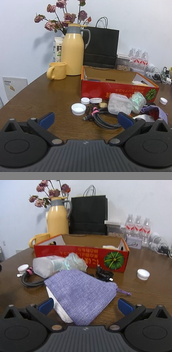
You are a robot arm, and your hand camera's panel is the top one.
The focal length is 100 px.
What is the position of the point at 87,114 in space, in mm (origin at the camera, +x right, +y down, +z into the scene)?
(5, 80, 270)

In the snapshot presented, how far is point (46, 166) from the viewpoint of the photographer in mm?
34

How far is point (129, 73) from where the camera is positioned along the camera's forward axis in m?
0.539

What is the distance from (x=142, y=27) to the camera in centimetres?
64.1

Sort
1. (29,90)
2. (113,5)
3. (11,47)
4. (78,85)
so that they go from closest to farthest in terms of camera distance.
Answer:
(29,90) < (78,85) < (113,5) < (11,47)

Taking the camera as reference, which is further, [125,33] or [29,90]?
[125,33]

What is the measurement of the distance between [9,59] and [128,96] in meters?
1.165

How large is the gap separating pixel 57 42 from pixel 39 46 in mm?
305

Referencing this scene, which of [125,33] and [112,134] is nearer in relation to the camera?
[112,134]

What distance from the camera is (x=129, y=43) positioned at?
0.715 meters

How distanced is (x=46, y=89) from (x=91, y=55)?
1.374 ft

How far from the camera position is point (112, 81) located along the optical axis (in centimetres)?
54.4

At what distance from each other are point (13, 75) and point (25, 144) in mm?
1160

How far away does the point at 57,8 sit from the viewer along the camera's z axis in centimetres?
62.3

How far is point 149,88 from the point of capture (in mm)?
331

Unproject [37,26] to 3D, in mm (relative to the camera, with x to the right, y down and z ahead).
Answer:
(-431, -539, 694)

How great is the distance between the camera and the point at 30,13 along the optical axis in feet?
2.075

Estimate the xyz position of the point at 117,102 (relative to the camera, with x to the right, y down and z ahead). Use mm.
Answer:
(85, 43, 251)

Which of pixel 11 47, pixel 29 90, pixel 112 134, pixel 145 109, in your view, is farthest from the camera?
pixel 11 47

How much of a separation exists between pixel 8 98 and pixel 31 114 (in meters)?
1.165

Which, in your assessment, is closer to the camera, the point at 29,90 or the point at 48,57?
the point at 29,90

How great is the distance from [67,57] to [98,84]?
30.7cm

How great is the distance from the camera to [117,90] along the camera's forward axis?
0.332m
